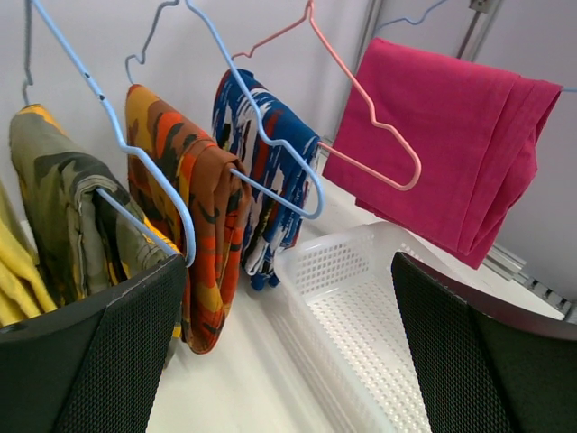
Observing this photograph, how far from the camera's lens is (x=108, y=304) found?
0.091m

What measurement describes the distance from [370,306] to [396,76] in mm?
372

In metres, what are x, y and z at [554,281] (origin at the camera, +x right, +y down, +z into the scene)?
(0.570, 0.135, 0.755)

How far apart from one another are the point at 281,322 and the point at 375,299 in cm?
17.6

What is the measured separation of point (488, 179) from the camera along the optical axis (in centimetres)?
45.3

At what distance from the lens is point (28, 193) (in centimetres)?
34.1

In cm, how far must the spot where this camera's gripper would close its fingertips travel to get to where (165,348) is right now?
5.7

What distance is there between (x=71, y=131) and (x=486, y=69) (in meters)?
0.652

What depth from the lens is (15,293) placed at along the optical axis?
257 millimetres

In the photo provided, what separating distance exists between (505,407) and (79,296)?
13.74 inches

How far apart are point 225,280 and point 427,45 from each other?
746mm

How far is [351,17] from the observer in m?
0.879

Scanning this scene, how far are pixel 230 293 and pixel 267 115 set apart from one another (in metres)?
0.243

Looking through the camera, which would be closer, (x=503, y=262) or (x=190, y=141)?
(x=190, y=141)

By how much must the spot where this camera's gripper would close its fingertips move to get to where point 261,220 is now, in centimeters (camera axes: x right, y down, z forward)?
(-3.9, -1.6, 34.1)

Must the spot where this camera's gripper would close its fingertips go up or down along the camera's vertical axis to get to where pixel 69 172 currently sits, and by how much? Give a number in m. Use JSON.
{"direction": "up", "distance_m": 0.055}

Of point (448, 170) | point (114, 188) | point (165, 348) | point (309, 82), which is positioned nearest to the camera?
point (165, 348)

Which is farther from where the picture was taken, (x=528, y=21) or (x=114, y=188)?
(x=528, y=21)

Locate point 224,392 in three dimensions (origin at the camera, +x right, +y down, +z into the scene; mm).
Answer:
(-88, 228, 460)

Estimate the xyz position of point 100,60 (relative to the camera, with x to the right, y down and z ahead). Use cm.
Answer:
(-31.5, -26.1, 57.6)

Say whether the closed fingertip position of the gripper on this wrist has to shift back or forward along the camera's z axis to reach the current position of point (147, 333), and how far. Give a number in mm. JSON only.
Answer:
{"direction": "back", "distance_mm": 41}

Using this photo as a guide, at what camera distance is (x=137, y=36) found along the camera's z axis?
590 millimetres

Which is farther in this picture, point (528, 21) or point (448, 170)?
point (528, 21)

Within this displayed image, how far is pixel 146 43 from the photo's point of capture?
0.597m

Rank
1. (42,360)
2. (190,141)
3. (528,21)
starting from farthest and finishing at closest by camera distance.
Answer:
(528,21)
(190,141)
(42,360)

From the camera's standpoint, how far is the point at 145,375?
0.107 meters

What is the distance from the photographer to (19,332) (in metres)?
0.071
